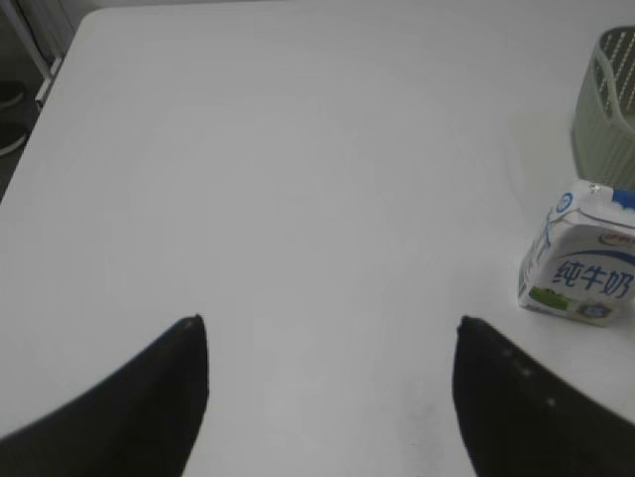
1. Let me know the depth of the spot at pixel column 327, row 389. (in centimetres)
Approx. 32.9 centimetres
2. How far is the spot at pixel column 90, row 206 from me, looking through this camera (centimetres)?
Approx. 41.7 centimetres
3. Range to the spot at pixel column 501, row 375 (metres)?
Approx. 0.091 metres
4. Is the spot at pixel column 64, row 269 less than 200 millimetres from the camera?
Nope
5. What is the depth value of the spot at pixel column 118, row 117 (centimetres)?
Approx. 48.4 centimetres
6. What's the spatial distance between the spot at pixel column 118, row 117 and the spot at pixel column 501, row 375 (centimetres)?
Approx. 47.6 centimetres
